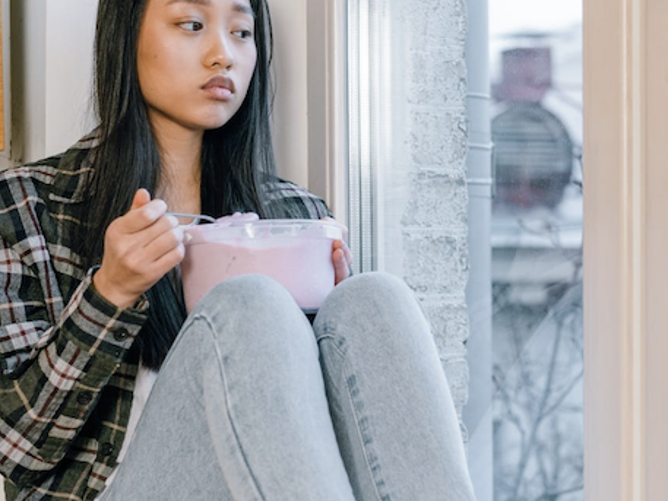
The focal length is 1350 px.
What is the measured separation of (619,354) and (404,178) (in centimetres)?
58

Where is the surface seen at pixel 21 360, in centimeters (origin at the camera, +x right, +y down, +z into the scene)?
(-35, 13, 159)

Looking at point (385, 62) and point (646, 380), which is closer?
point (646, 380)

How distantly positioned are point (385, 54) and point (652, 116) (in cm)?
65

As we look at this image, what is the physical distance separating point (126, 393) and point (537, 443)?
49cm

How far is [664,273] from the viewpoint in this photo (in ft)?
4.08

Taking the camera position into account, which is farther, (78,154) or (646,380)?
(78,154)

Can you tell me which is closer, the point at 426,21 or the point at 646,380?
the point at 646,380

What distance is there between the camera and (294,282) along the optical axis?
1.50 m

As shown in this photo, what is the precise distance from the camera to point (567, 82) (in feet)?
4.76

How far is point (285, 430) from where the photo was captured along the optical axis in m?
1.25

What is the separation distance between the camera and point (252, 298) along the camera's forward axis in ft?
4.40

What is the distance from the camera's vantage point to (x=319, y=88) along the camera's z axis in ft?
6.49

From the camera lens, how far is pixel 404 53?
71.5 inches

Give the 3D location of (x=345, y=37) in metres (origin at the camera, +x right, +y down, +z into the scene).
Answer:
(0.02, -0.30, 1.93)

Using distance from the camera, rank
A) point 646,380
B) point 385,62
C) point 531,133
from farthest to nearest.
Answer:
point 385,62 > point 531,133 > point 646,380

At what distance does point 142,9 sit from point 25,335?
0.45 metres

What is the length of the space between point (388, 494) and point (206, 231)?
368 mm

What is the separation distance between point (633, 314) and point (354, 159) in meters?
0.72

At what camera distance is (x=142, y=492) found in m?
1.45

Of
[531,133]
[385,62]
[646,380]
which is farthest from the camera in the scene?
[385,62]

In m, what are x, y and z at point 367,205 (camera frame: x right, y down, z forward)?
(0.05, -0.06, 1.91)

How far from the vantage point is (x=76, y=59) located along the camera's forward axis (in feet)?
6.46
